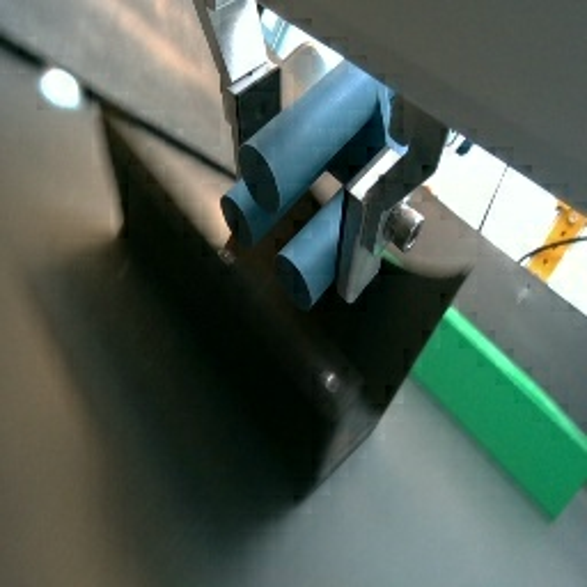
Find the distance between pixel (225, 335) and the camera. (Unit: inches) around 4.5 in
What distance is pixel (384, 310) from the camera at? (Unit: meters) around 0.174 m
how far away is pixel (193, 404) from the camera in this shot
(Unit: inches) around 4.4 in
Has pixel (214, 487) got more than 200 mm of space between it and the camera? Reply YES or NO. NO
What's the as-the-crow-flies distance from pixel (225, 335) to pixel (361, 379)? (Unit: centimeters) around 9.1 cm
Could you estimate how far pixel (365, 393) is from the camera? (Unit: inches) around 7.0 in
